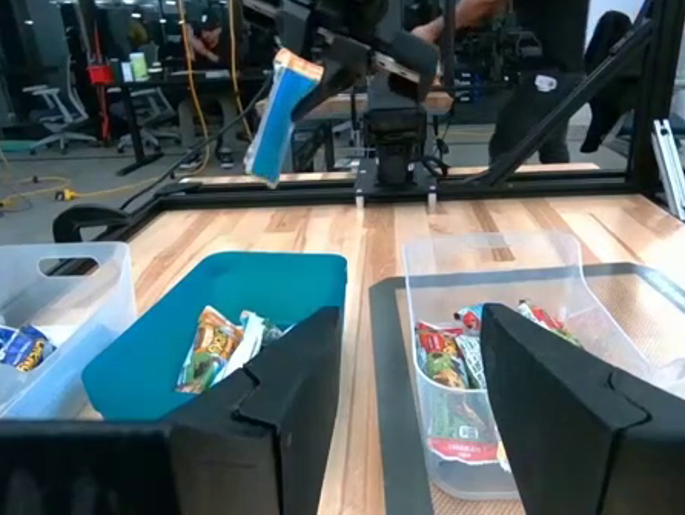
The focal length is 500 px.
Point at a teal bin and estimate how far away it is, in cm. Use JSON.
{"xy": [281, 285], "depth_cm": 43.7}
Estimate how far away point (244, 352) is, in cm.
37.8
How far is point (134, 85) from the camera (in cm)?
349.6
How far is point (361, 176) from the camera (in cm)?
81.0
